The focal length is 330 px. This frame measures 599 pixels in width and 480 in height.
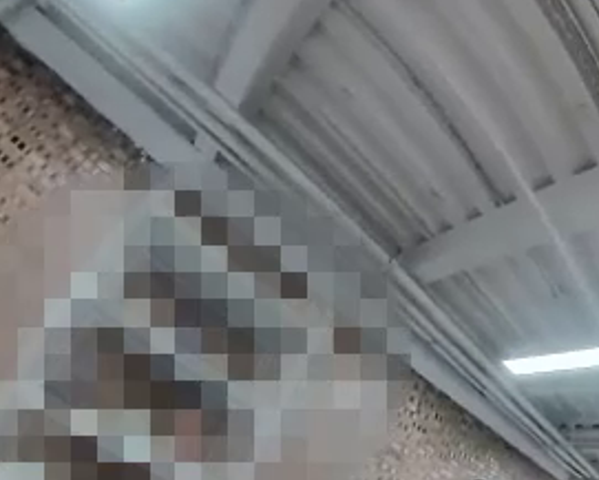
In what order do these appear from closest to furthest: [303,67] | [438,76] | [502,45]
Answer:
[502,45]
[438,76]
[303,67]

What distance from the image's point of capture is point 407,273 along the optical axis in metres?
2.18

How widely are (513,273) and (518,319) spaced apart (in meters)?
0.55

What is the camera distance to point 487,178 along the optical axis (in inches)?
70.46

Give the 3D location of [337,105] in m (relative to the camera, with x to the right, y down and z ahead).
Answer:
(0.188, -0.814, 2.087)

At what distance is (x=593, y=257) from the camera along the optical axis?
5.210ft

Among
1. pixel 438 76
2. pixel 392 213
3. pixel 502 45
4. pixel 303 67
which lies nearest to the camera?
pixel 502 45

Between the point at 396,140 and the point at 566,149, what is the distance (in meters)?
0.97

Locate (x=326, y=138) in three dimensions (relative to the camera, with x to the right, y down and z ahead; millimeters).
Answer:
(150, -664, 2291)

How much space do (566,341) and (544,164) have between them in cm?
165.9

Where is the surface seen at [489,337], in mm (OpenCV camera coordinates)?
(1714, 841, 2630)

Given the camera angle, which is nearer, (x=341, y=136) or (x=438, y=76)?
(x=438, y=76)

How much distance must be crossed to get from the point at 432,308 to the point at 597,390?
1.81 m

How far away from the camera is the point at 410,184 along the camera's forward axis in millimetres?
2151

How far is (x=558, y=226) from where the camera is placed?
1377mm

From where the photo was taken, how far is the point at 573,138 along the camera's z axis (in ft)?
4.37

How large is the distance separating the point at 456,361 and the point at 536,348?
0.85m

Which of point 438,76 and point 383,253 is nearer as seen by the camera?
point 438,76

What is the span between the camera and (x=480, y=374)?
2.30 m

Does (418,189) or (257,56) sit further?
(418,189)

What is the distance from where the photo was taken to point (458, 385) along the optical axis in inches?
99.13

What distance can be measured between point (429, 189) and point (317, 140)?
810mm

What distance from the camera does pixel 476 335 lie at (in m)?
2.71
